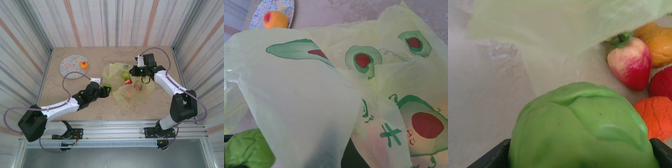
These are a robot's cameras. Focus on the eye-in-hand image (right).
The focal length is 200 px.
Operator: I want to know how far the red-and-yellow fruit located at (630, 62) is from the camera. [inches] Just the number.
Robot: 10
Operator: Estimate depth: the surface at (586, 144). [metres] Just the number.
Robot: 0.07
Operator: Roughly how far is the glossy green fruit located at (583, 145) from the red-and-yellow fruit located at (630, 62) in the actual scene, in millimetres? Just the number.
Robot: 200
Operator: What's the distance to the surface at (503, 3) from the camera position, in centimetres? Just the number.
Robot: 25
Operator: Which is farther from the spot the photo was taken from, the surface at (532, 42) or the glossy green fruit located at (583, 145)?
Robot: surface at (532, 42)
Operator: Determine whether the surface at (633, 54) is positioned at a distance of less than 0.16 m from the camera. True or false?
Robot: False.
